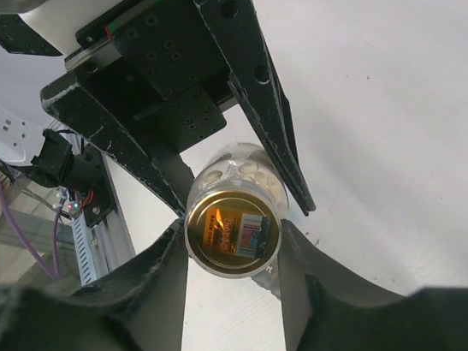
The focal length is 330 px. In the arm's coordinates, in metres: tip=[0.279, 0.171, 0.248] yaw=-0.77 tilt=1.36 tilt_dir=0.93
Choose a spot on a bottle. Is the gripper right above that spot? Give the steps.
Bottle: at (238, 199)
Going straight down, the gripper lands at: (235, 225)
Gap right in the image ≈ 0.015 m
Gap up in the image ≈ 0.002 m
Image right, in the arm's axes = (cos(yaw), sin(yaw)) = (cos(-0.77), sin(-0.77)) = (0.718, -0.696)
Image up, in the arm's axes = (-sin(yaw), cos(yaw)) = (0.696, 0.718)
Move = gap right * image right + gap up * image up = 0.015 * (0.718, -0.696) + 0.002 * (0.696, 0.718) = (0.012, -0.009) m
New position = tip + move = (0.279, 0.171) + (0.012, -0.009) = (0.291, 0.162) m
Distance to move = sqrt(0.012^2 + (-0.009)^2) = 0.015 m
Lined up (within 0.02 m)? 0.015 < 0.02, so yes
